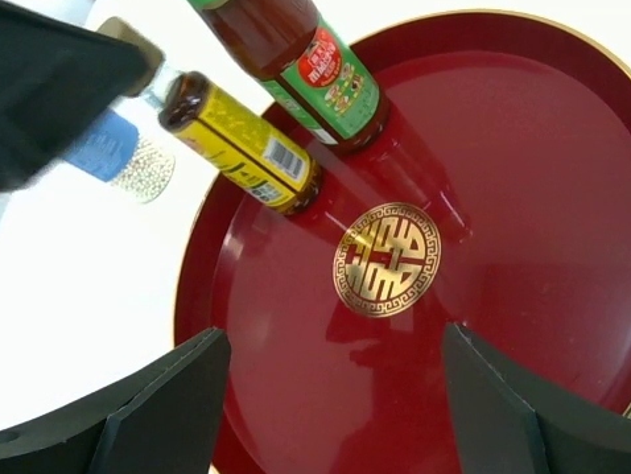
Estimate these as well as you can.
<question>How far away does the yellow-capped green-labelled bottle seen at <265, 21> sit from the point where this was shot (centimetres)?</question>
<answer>roughly 25.4 centimetres</answer>
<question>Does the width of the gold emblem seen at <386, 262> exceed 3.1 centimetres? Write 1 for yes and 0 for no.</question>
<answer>1</answer>
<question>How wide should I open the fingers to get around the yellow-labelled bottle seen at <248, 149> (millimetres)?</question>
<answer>roughly 38 millimetres</answer>
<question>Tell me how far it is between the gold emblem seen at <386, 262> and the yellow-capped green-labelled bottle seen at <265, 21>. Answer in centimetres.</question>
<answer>roughly 14.0 centimetres</answer>
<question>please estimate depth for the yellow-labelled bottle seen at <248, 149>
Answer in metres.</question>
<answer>roughly 0.297 metres</answer>
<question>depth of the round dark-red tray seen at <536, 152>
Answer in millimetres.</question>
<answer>roughly 272 millimetres</answer>
